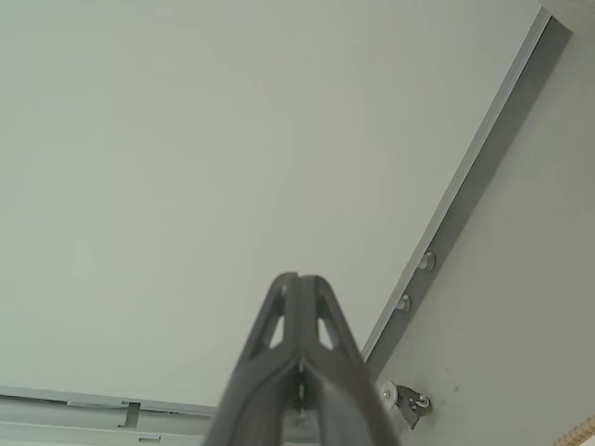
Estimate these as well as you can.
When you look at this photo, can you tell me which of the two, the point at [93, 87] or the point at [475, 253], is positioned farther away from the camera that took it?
the point at [475, 253]
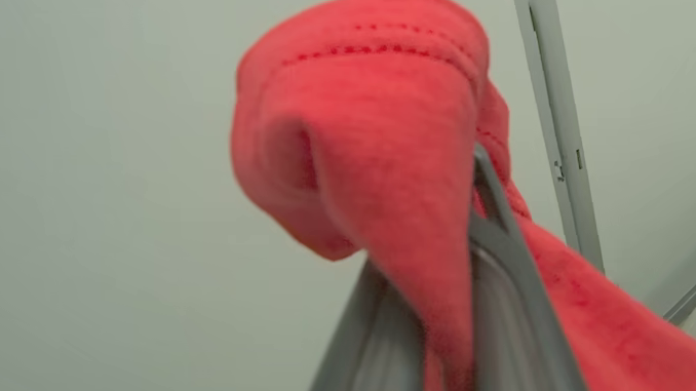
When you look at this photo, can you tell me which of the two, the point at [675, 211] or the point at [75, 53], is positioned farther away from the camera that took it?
the point at [675, 211]
